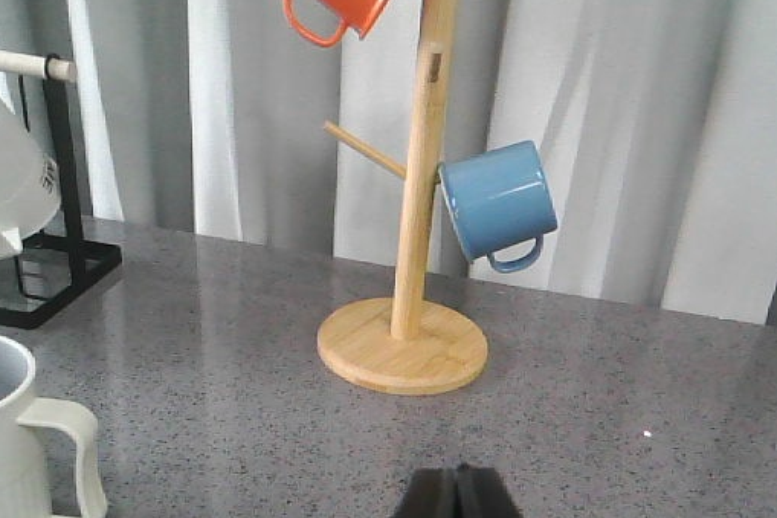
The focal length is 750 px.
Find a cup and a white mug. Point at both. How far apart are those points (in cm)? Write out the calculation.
Cup: at (496, 191), depth ≈ 49.4 cm
White mug: at (16, 194), depth ≈ 50.1 cm
Offset across the image ≈ 31.9 cm
Depth offset = 50.1 - 49.4 = 0.7 cm
Distance = √(offset across the image² + depth offset²) = √(31.9² + 0.7²) = 31.9 cm
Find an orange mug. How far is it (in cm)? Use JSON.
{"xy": [354, 14], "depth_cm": 45.4}
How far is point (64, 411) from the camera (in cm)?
33.3
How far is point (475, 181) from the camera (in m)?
0.494
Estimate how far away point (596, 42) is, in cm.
58.6
